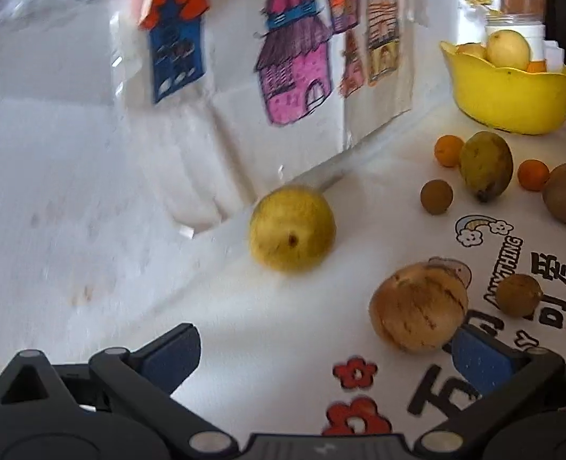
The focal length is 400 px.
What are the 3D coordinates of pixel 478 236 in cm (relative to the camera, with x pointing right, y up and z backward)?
(14.8, -0.5, -27.3)

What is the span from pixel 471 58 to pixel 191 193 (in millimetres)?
389

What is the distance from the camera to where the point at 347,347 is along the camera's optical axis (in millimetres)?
200

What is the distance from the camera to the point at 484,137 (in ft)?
1.026

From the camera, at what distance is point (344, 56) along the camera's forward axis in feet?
0.954

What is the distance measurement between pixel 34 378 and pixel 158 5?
170 millimetres

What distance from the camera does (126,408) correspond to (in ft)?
0.248

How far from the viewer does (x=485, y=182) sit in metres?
0.298

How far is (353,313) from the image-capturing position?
0.221 m

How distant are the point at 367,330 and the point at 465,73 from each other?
1.279ft

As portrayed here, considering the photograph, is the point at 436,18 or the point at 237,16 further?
the point at 436,18

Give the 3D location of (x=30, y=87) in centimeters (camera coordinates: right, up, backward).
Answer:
(-10.9, 6.0, -13.6)

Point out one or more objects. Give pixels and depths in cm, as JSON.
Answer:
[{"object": "yellow bowl", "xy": [508, 96], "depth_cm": 40.2}, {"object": "striped melon", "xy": [419, 307], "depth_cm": 17.1}, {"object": "pear", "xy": [292, 229], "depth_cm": 22.2}]

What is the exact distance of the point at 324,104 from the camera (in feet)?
0.968

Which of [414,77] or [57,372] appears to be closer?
[57,372]

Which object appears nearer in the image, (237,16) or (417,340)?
(417,340)

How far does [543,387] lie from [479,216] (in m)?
0.250

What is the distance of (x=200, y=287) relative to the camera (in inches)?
9.62
